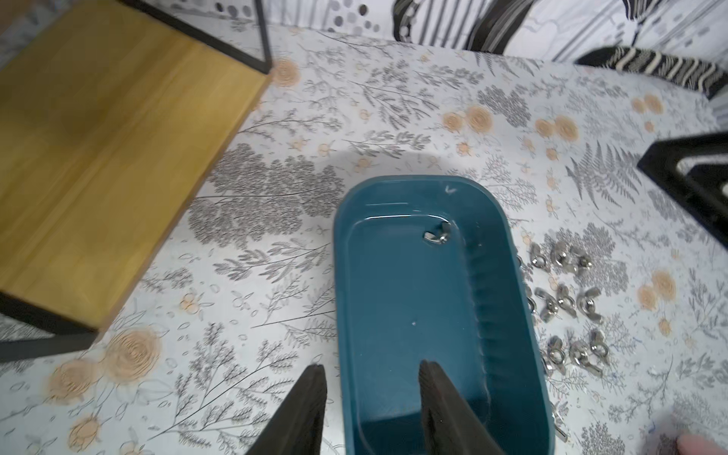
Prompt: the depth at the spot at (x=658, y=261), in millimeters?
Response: Depth: 354 mm.

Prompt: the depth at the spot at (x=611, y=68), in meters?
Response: Estimated at 0.438 m.

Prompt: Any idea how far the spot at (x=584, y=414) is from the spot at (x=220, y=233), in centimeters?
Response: That's roughly 42.0 cm.

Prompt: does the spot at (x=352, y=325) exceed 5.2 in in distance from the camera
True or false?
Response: true

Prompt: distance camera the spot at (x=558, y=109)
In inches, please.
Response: Depth: 15.2 in.

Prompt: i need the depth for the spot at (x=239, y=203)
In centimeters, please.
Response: 25.6 cm.

